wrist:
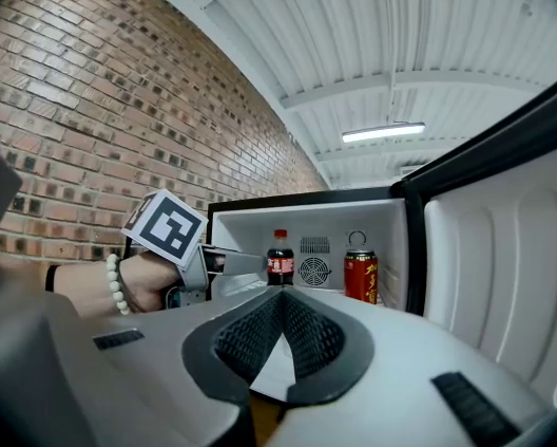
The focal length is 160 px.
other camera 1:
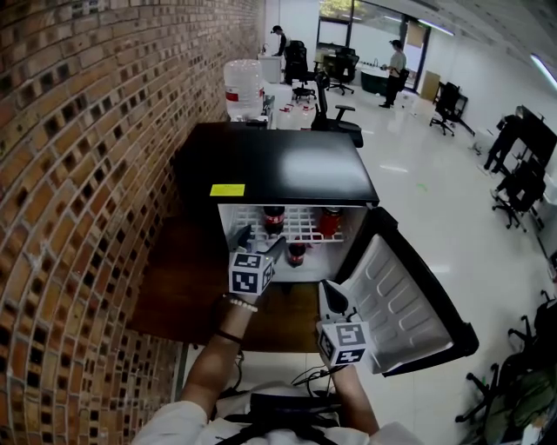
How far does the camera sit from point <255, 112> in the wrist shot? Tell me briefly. Around 113.3 cm.
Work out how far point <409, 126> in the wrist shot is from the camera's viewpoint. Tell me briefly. 138.1 cm, roughly.
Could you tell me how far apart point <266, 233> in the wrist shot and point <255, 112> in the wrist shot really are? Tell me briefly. Just about 113.7 cm.
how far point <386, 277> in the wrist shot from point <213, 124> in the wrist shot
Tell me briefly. Estimated: 104.8 cm.
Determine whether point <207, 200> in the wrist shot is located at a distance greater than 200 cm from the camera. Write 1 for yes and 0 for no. 0
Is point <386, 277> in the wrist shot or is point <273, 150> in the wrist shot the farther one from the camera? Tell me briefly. Point <273, 150> in the wrist shot sits farther back.
